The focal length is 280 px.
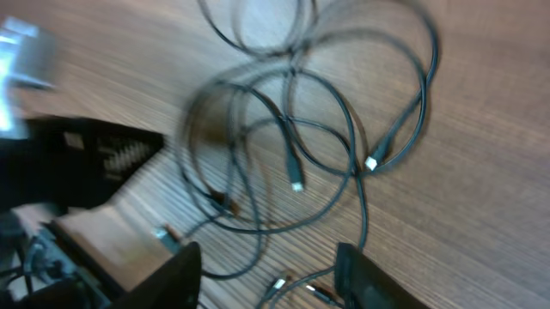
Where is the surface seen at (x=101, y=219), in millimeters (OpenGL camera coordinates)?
(-241, -93, -392)

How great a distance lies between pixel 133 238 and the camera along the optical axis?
362 mm

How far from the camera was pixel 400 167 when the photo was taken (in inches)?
8.38

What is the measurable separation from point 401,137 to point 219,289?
0.241m

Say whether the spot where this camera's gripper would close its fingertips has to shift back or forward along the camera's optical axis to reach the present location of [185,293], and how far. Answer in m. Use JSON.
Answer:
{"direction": "back", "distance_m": 0.017}

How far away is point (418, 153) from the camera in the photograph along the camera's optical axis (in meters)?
0.206

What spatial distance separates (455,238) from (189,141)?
0.258m

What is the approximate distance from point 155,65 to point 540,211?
1.207ft

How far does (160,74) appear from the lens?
32.0 cm

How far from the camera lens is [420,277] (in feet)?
0.692

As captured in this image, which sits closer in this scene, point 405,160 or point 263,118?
point 405,160

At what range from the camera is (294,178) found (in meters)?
0.250

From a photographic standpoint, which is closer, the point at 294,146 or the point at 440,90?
the point at 440,90

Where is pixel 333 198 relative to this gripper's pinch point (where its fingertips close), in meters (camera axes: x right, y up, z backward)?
(0.052, -0.004, -0.143)

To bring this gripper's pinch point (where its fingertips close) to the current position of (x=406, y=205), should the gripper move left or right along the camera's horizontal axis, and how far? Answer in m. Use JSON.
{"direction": "right", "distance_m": 0.103}

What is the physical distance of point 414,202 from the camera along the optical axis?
21.0cm

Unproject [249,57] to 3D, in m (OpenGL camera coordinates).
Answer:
(-0.022, 0.092, -0.265)

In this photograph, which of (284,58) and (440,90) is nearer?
(440,90)

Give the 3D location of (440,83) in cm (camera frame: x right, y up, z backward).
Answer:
(12.0, 5.0, -19.7)

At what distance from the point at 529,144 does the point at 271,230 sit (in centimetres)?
20.5

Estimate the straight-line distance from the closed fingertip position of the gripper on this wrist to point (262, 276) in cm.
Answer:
20.0

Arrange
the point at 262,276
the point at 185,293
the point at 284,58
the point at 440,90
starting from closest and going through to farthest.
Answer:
the point at 185,293
the point at 440,90
the point at 284,58
the point at 262,276

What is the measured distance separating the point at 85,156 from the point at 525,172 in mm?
291

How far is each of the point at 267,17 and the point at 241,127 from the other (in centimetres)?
10.5

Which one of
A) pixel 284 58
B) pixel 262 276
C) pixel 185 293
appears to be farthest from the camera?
pixel 262 276

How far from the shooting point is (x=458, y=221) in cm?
19.8

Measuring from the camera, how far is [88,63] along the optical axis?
380 mm
